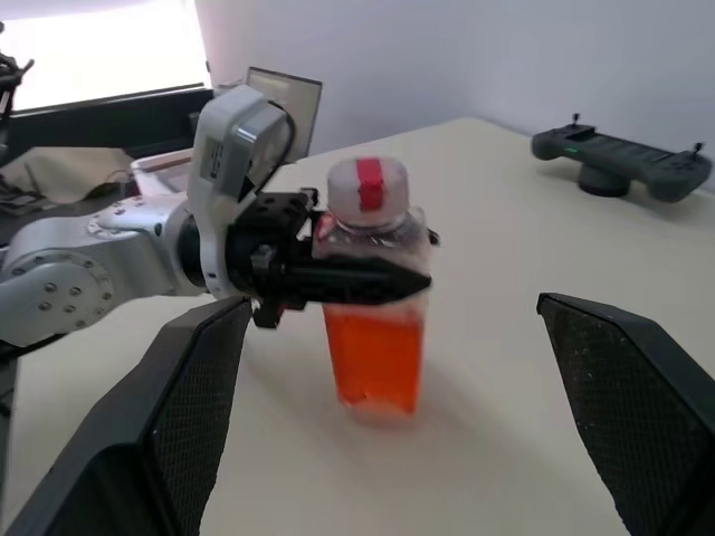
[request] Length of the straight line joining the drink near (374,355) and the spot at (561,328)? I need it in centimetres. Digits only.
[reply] 18
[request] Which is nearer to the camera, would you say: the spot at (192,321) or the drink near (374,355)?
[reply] spot at (192,321)
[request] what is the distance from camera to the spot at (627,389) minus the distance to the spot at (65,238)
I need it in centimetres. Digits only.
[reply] -18
